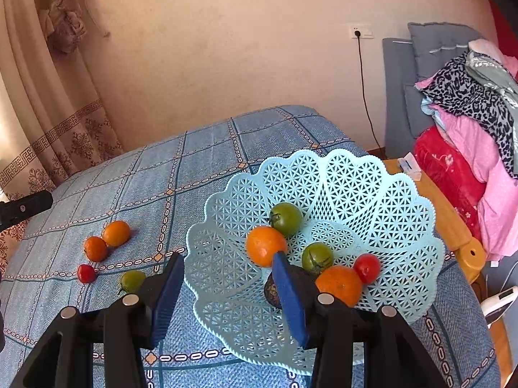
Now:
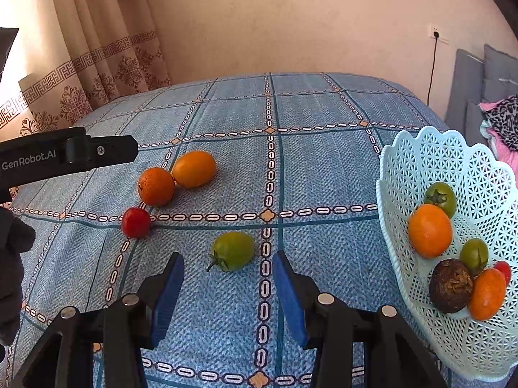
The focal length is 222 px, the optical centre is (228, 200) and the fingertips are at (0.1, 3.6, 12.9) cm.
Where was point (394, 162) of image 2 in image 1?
[229, 202]
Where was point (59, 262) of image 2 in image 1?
[45, 306]
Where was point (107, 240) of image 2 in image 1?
[73, 288]
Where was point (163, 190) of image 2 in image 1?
[99, 250]
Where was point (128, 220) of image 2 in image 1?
[81, 272]
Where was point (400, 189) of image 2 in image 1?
[240, 220]
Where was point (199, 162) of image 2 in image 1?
[118, 228]
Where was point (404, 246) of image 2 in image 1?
[243, 262]
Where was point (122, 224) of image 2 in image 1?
[78, 276]
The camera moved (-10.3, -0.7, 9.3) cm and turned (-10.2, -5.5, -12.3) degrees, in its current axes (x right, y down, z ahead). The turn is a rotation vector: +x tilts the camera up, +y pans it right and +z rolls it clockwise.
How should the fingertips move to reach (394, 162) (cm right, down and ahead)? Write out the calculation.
Match in image 1: (229, 202)
Lens distortion: too large to triangulate
Estimated depth ≈ 13.3 cm
Right of the camera ≈ 12.7 cm
Down from the camera ≈ -2.9 cm
Offset = (right, down, depth) - fingertips = (12.7, -2.9, 13.3) - (0.1, 3.6, 12.9) = (12.6, -6.5, 0.4) cm
Would closing now pinch that exact spot? no
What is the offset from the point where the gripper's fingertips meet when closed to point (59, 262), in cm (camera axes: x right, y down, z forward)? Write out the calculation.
Match in image 1: (45, 306)
Lens distortion: too large to triangulate
Estimated depth ≈ 17.6 cm
Right of the camera ≈ -17.6 cm
Down from the camera ≈ 6.5 cm
Offset = (right, down, depth) - fingertips = (-17.6, 6.5, 17.6) - (0.1, 3.6, 12.9) = (-17.7, 2.9, 4.7) cm
Would closing now pinch that exact spot? no
